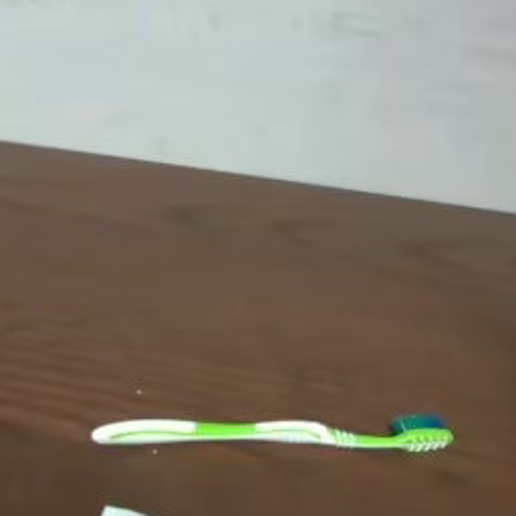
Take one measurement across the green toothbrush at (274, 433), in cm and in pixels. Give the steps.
Physical size ≈ 18.8 cm
Opposite edges: (93, 433), (450, 433)
Size in pixels = 450 - 93 = 357 px
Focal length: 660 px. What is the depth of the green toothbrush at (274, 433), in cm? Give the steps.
Depth = focal length × physical size / size in pixels = 660 × 18.8 / 357 = 34.8 cm
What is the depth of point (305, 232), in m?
0.53
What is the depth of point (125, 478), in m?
0.30
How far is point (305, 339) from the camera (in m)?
0.41
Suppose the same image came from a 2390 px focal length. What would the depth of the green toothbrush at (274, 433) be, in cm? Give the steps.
Depth = focal length × physical size / size in pixels = 2390 × 18.8 / 357 = 125.9 cm
